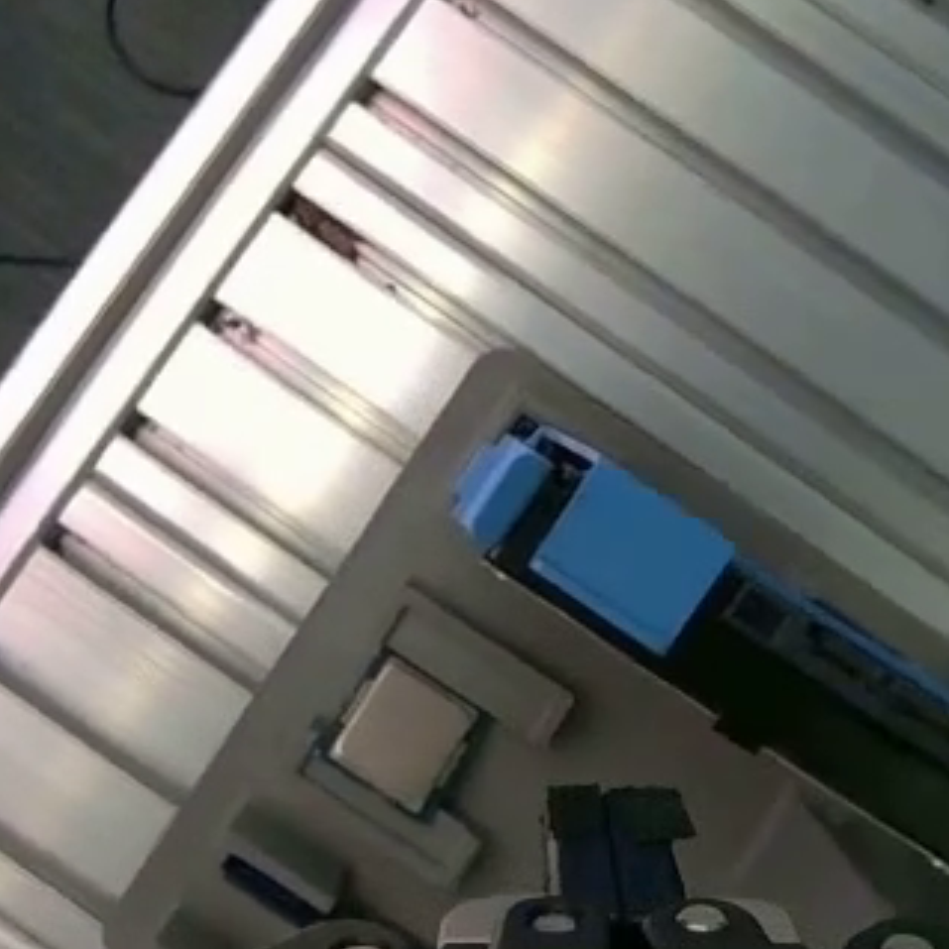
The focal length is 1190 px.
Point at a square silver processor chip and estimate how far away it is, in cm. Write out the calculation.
Pixel: (403, 733)
Edges: (369, 785), (435, 686)
Size in the image = sqrt((435 - 369)^2 + (785 - 686)^2) = 119 px
Physical size: about 3.2 cm
Distance = focal length * physical size / size in the image = 1190 * 3.2 / 119 = 32.0 cm
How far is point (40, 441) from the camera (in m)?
0.353
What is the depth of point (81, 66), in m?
1.195
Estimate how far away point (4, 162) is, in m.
1.191
